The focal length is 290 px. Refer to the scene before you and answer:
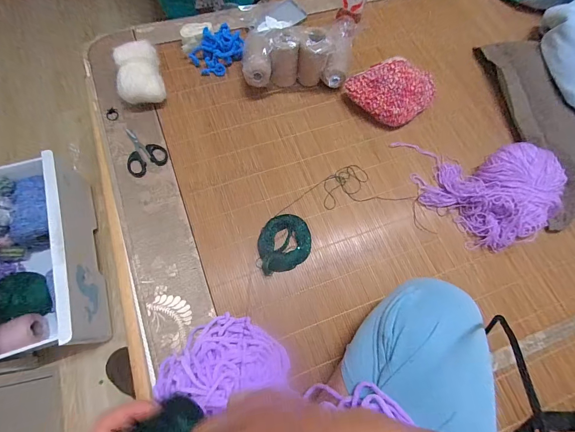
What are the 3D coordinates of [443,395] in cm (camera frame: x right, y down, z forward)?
(18.1, 20.9, 34.2)

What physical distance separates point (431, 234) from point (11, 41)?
1.65 m

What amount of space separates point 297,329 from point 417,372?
0.20m

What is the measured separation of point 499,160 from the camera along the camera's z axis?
1.822 feet

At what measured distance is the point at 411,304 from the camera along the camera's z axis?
392mm

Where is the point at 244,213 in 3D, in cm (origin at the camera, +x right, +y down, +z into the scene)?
(-8.1, -0.4, 55.6)

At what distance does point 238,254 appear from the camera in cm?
52.9

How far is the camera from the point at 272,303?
504 mm

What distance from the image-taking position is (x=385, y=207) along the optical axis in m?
0.58

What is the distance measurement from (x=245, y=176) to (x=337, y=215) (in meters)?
0.20

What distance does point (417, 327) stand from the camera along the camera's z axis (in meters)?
0.38

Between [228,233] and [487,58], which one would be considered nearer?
[228,233]

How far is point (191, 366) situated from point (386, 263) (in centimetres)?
36.4

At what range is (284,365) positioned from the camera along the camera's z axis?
463 millimetres

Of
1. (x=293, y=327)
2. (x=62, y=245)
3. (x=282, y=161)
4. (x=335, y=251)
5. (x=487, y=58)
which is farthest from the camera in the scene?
(x=62, y=245)

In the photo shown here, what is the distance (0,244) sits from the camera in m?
0.88

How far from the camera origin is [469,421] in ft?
1.09

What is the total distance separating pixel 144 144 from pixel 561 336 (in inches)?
33.67

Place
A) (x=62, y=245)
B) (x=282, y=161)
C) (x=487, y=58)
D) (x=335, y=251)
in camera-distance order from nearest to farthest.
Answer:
(x=335, y=251), (x=282, y=161), (x=487, y=58), (x=62, y=245)

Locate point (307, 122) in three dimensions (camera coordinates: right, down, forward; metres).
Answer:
(0.042, -0.203, 0.633)

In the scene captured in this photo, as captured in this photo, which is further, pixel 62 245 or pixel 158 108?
pixel 62 245

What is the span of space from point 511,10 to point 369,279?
83.4 centimetres

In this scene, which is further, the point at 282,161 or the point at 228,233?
the point at 282,161
